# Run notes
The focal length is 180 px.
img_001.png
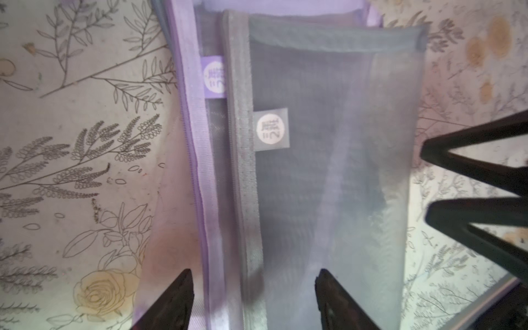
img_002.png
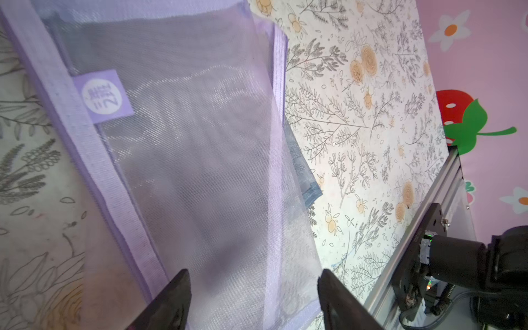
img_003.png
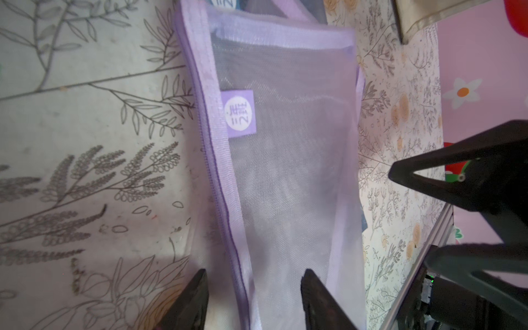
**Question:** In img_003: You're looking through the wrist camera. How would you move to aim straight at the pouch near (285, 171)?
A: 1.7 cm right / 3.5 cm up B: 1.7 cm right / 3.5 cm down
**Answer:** A: 1.7 cm right / 3.5 cm up

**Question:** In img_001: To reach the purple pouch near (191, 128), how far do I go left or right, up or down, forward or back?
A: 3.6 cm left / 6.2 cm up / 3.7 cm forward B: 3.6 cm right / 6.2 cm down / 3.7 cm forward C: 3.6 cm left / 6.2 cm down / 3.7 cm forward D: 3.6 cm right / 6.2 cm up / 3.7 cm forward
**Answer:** A: 3.6 cm left / 6.2 cm up / 3.7 cm forward

